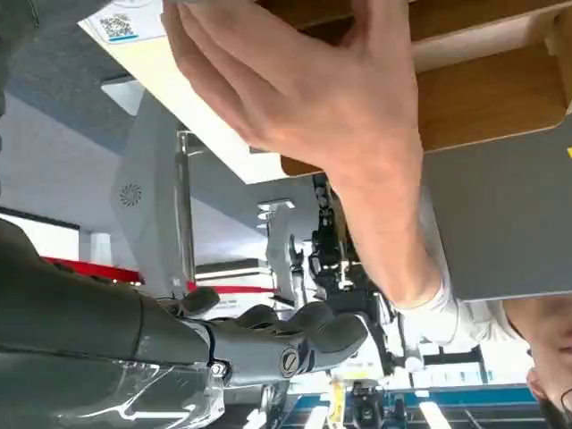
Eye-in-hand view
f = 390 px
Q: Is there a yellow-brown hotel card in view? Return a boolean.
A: False
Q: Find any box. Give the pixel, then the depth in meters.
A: x=500, y=98, 0.3 m
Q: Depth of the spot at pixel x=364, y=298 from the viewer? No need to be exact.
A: About 2.2 m
